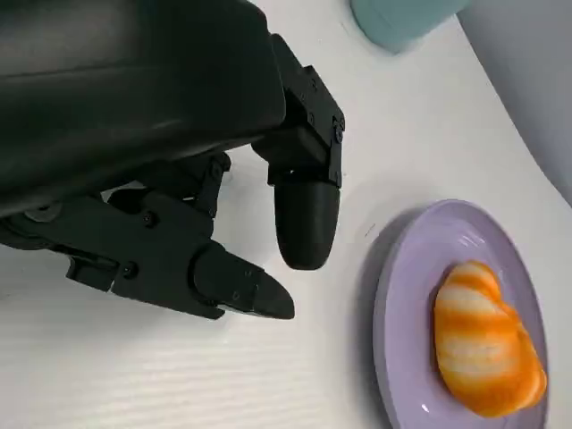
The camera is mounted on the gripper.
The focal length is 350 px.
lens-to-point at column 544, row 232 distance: 40 cm
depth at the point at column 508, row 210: 37 cm
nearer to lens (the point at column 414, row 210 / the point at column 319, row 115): the point at column 319, row 115
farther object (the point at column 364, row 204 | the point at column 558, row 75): the point at column 558, row 75
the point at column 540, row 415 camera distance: 27 cm
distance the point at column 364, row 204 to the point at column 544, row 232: 29 cm
